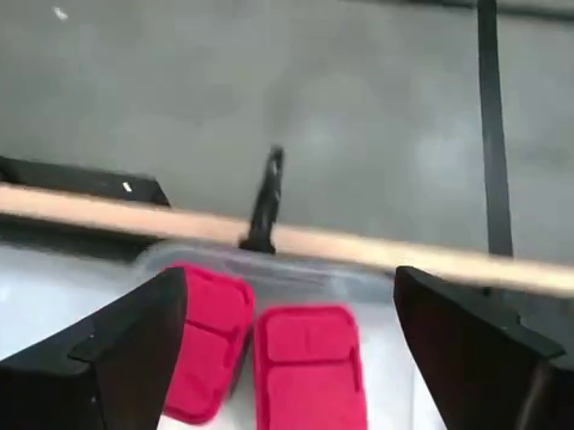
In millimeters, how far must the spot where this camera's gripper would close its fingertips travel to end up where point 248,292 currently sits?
77

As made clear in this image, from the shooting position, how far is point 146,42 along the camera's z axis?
1.404 m

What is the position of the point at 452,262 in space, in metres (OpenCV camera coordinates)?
(0.113, 0.033, 0.276)

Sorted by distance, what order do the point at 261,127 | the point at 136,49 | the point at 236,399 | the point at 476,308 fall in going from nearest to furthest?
the point at 476,308 < the point at 236,399 < the point at 261,127 < the point at 136,49

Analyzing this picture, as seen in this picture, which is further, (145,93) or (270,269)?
(145,93)

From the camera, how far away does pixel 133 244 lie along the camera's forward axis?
25.9cm

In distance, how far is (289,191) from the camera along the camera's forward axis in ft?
3.974

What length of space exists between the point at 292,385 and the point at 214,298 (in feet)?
0.168

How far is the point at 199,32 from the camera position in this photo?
4.684 feet

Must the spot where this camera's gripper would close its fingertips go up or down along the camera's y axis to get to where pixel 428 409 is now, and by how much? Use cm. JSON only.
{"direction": "down", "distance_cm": 10.4}

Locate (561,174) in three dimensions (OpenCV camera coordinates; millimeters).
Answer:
(874, -128, 1302)

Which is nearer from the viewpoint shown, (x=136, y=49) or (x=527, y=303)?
(x=527, y=303)

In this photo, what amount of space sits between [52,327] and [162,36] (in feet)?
4.666

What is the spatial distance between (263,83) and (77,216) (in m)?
1.190

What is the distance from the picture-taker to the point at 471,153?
4.295 ft

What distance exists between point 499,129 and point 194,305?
1434 mm

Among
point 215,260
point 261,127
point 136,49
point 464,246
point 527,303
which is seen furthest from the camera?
point 136,49

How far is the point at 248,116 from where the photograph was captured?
4.279ft

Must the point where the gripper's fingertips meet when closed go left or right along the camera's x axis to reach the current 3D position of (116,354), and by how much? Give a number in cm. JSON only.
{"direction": "left", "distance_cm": 3.1}

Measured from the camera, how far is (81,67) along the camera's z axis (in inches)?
53.11

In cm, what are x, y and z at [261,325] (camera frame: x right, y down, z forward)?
(-1.2, 5.0, 17.6)

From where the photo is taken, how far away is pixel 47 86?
1311 mm

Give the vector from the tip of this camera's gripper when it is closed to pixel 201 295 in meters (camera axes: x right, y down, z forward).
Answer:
(-0.042, 0.018, 0.068)

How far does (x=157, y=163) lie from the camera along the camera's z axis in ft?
4.016

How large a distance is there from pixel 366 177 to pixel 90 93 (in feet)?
3.242

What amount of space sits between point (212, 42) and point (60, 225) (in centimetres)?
132.9

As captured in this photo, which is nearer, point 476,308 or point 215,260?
point 476,308
